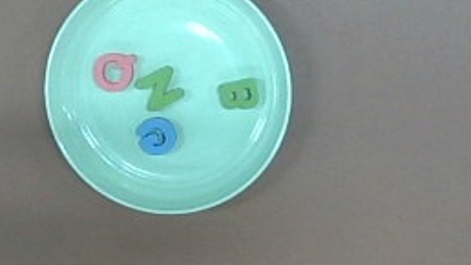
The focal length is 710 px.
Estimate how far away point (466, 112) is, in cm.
58.9
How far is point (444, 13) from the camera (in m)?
0.576
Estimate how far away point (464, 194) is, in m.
0.600
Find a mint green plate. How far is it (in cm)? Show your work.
Location: (168, 92)
Edge pixels: (46, 91), (291, 91)
Apparent size = 291 - 46 = 245 px
True size: about 19.7 cm
Depth = focal length * true size / apparent size = 710 * 19.7 / 245 = 57.1 cm
